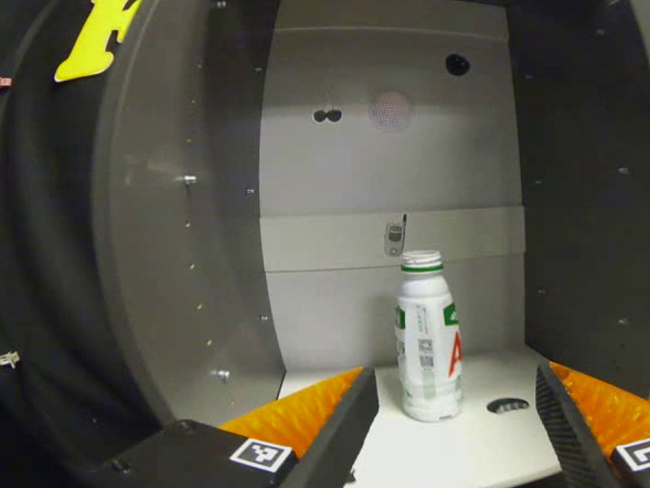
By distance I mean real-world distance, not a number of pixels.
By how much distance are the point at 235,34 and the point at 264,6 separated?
127 mm

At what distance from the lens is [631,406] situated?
72mm

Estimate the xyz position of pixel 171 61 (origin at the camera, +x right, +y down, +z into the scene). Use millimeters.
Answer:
(-114, -123, 189)

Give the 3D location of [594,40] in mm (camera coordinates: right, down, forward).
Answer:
(242, -226, 211)

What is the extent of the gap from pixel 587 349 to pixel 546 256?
147 mm

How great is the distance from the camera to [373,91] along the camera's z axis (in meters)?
0.438

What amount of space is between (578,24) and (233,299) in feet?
1.552

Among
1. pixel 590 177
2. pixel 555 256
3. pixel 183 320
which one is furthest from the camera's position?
pixel 555 256

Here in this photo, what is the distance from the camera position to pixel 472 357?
1.498 ft

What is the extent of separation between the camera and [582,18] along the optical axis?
0.714 feet

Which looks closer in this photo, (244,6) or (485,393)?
(244,6)

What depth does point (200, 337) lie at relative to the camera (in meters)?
0.240

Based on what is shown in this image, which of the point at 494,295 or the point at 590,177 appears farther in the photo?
the point at 494,295

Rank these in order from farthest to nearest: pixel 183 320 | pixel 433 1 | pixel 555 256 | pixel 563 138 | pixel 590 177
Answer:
pixel 433 1 > pixel 555 256 > pixel 563 138 > pixel 590 177 > pixel 183 320

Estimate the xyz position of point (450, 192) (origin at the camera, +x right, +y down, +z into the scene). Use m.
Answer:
(0.165, -0.077, 0.440)

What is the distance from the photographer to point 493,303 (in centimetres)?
45.2

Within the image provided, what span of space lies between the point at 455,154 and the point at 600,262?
0.255 m

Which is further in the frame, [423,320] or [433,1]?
[433,1]

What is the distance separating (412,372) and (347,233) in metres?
0.210

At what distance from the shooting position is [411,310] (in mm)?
315

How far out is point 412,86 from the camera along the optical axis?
43.2 centimetres

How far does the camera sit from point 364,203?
44.9cm

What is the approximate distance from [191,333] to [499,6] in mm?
632
